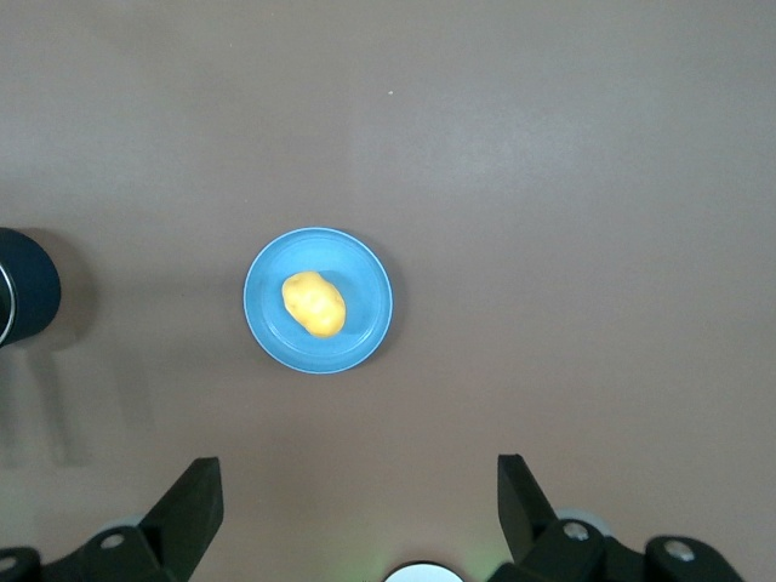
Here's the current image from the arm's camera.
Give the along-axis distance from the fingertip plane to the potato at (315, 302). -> 41.5 cm
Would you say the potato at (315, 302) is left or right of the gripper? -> left
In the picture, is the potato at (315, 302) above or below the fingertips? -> above
